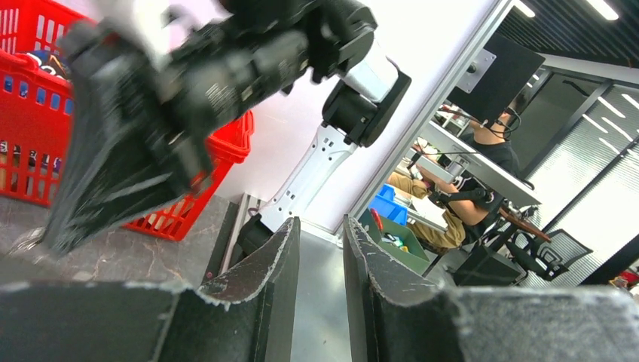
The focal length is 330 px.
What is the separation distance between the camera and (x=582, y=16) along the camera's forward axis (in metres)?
3.445

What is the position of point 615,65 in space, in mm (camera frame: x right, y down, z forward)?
(3520, -1412, 3906)

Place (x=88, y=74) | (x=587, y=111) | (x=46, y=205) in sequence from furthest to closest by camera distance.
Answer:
1. (x=587, y=111)
2. (x=46, y=205)
3. (x=88, y=74)

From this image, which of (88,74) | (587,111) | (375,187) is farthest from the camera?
(587,111)

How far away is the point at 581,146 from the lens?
161.19 inches

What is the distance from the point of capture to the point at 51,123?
1.448 feet

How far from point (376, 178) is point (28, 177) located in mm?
704

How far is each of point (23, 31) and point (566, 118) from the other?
5.312 m

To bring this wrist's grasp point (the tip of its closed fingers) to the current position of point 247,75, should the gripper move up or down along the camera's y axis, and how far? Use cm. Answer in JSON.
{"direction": "up", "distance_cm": 8.8}

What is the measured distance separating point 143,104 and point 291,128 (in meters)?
0.642

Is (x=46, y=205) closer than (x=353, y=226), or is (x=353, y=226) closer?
(x=353, y=226)

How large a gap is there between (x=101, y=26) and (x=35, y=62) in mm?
342

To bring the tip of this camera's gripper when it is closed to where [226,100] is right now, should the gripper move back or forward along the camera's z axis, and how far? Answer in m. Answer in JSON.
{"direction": "forward", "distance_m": 0.053}

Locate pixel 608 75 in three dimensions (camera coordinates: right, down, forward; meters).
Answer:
(3.447, -1.297, 3.914)

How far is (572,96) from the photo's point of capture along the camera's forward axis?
4345mm

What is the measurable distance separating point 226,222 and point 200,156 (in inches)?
22.37

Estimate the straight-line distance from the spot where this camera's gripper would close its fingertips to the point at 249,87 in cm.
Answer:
11.5

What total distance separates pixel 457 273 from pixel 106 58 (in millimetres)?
3287

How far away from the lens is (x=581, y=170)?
3.987 metres

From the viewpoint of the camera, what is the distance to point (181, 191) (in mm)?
217

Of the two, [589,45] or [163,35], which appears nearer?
[163,35]

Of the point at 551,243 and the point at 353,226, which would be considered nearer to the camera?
the point at 353,226

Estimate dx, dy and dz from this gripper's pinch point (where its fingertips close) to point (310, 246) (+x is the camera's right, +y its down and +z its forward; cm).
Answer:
(-3.6, 14.9, 69.0)

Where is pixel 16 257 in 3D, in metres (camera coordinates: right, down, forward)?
(-0.419, 0.103, 0.439)

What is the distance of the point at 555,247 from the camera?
340.4 centimetres

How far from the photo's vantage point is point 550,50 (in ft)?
14.919

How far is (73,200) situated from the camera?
181 mm
